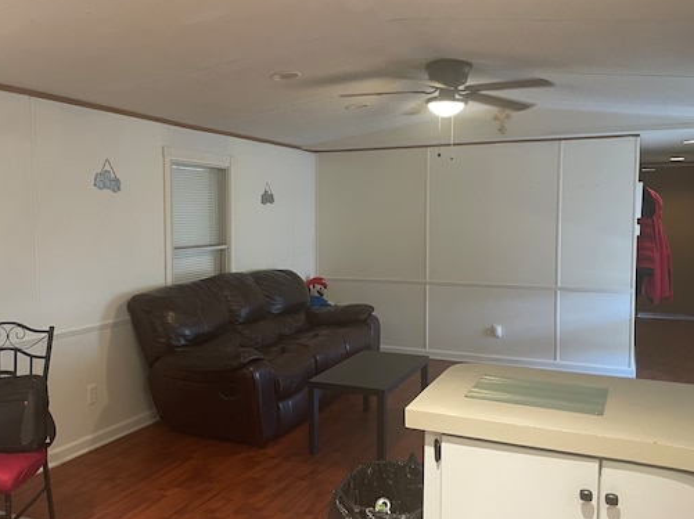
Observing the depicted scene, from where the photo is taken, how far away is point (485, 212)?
609 centimetres

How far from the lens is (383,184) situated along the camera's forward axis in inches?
255

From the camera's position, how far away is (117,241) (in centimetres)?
407

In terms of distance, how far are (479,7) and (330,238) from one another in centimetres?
423

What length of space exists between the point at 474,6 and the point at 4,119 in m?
2.46

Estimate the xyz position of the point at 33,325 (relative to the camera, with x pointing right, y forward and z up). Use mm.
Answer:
(-1761, 3457, -374)

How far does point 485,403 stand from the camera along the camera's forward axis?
75.3 inches

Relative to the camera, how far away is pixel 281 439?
13.4 feet

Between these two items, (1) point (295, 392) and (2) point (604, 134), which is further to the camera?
(2) point (604, 134)

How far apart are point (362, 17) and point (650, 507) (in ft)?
7.11

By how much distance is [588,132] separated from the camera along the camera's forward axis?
5606mm

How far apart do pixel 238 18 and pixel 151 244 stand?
2169 millimetres

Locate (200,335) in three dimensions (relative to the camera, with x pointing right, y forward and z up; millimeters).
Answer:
(-1000, 4233, -518)

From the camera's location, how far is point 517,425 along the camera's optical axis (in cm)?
174

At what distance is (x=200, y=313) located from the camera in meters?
4.30

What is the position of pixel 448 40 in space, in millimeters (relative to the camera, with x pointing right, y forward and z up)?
(512, 3244, 1113)

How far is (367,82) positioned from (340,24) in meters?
1.32

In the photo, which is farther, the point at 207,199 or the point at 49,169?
the point at 207,199

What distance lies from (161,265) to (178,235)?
35 cm

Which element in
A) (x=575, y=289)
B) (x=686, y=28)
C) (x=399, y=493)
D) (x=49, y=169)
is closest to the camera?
(x=399, y=493)

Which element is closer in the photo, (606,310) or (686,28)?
(686,28)

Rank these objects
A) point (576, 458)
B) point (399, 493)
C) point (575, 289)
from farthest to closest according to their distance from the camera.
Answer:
1. point (575, 289)
2. point (399, 493)
3. point (576, 458)

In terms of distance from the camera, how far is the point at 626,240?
5.65m
